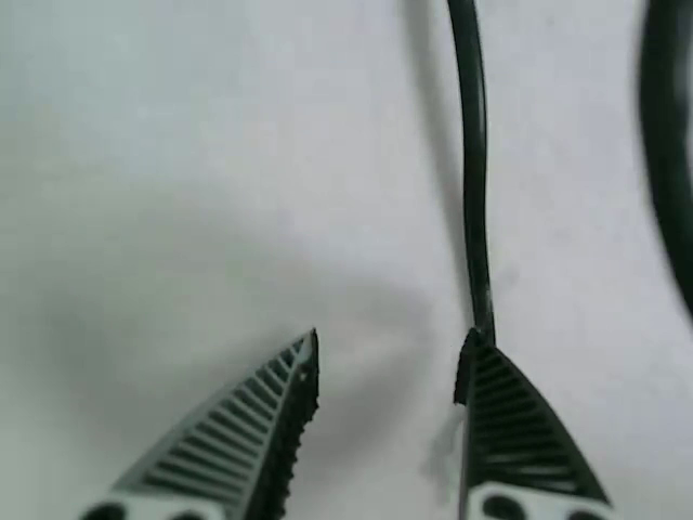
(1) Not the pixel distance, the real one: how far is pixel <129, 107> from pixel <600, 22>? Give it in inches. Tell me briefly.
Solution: distance from pixel <129, 107> to pixel <600, 22> is roughly 4.6 inches
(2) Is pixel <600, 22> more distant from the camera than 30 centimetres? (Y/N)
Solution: N
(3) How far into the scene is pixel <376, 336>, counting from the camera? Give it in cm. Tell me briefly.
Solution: Seen from the camera, pixel <376, 336> lies at a depth of 15.4 centimetres.
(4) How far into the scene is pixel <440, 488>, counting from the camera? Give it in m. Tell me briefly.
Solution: The distance from the camera to pixel <440, 488> is 0.181 metres.
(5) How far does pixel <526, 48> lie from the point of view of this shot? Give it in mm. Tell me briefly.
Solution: The distance from the camera to pixel <526, 48> is 119 millimetres.
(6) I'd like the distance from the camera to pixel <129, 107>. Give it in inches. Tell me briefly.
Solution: Pixel <129, 107> has a depth from the camera of 4.8 inches.
